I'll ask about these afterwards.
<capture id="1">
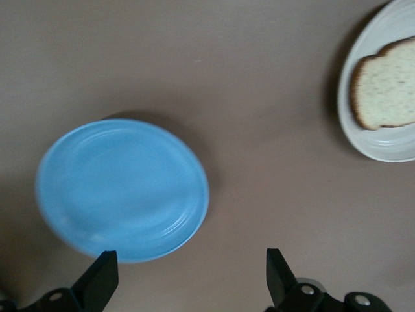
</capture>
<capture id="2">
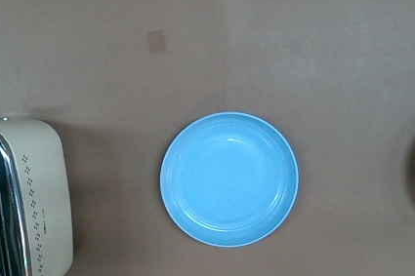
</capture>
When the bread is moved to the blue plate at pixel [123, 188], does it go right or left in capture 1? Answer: left
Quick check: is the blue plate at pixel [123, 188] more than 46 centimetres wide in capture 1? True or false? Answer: false
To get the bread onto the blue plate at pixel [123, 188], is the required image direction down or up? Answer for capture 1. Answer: down
